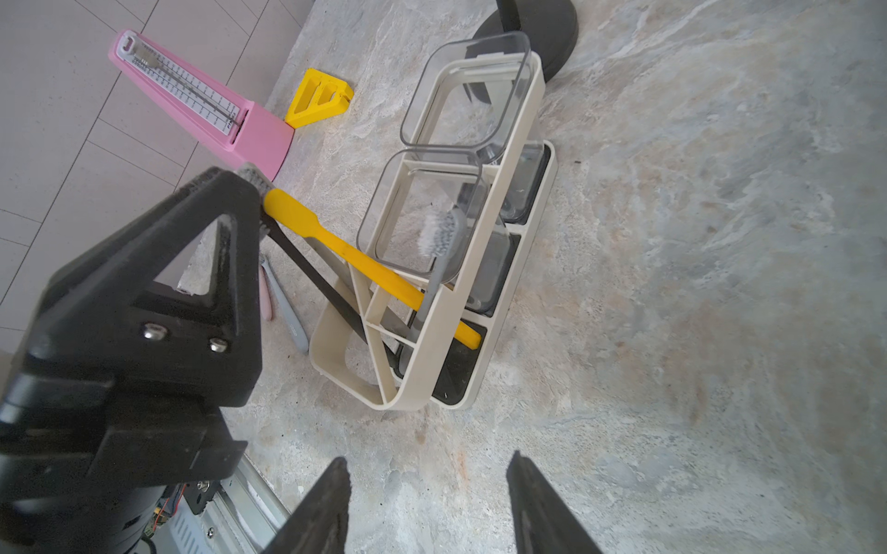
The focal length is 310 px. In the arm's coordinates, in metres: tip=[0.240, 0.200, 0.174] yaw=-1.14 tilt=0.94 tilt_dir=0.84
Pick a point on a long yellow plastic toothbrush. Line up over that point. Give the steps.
Long yellow plastic toothbrush: pixel (363, 262)
Spot straight below the gripper: (536, 443)
Offset right in the picture ≈ -0.056 m
Offset up in the picture ≈ 0.089 m
Picture right, in the arm's axes = (cos(yaw), sin(yaw)) = (cos(-1.14), sin(-1.14)) = (0.418, -0.909)
Picture up, in the arm's axes = (-sin(yaw), cos(yaw)) = (0.909, 0.418)
Move = offset right × picture right + offset up × picture up = -0.056 × (0.418, -0.909) + 0.089 × (0.909, 0.418) = (0.057, 0.088) m
Goal = tip + move = (0.240, 0.200) + (0.057, 0.088) = (0.297, 0.288) m
Distance to move = √(0.057² + 0.088²) = 0.105 m
Lined up already (within 0.02 m)? 0.105 ≥ 0.02, so no
